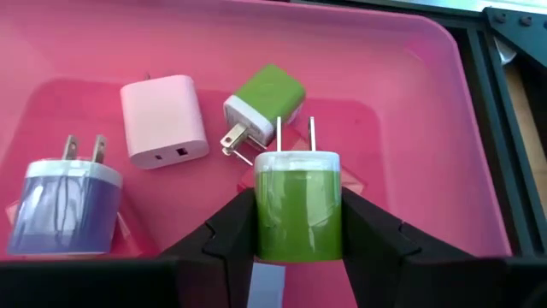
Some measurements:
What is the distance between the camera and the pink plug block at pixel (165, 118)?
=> 15.2 centimetres.
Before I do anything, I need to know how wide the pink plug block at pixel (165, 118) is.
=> 4.1 centimetres.
